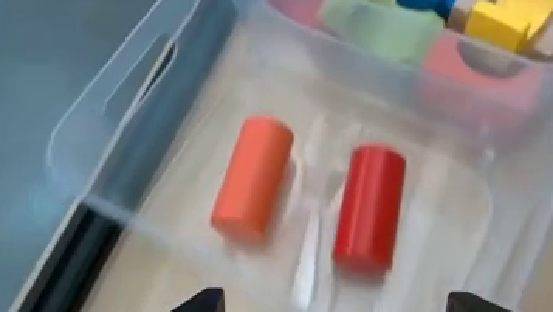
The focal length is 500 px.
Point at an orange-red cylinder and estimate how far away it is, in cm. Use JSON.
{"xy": [251, 177], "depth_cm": 25.3}
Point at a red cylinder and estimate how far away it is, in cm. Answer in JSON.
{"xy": [369, 207], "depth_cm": 24.5}
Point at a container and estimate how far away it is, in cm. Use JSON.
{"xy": [332, 308], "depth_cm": 25.7}
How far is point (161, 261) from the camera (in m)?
0.27
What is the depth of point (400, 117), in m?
0.30
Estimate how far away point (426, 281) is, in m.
0.26
